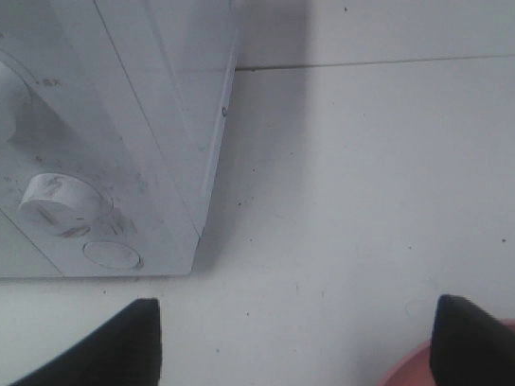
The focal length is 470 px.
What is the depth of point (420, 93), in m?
0.451
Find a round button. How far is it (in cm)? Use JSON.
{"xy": [110, 254], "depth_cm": 30.9}
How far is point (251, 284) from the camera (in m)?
0.341
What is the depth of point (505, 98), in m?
0.440
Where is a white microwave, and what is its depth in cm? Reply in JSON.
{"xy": [112, 89], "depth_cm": 21.6}
